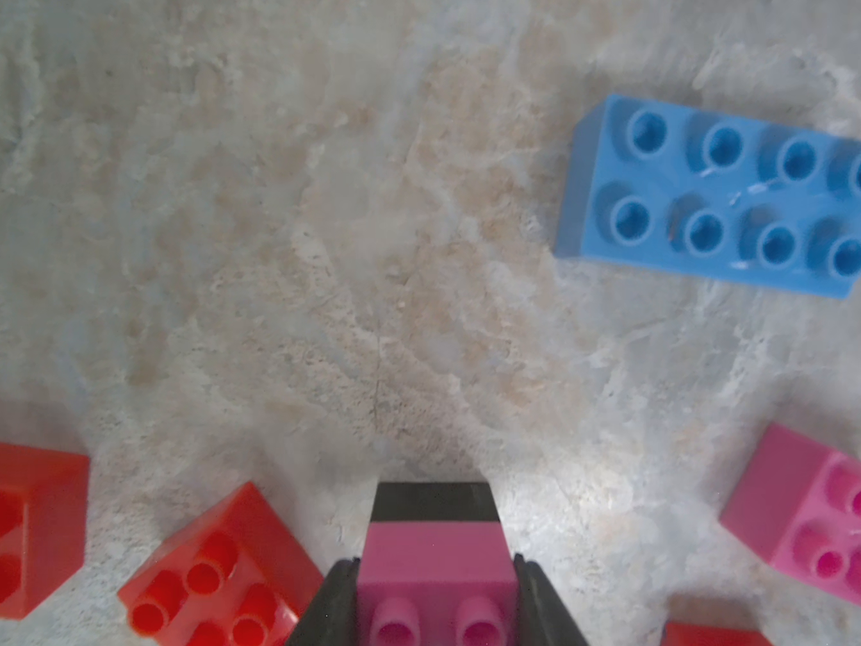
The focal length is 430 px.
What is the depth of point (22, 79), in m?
0.091
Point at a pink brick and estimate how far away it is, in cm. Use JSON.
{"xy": [827, 516], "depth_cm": 10.4}
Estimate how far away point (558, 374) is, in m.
0.109
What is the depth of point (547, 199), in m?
0.101
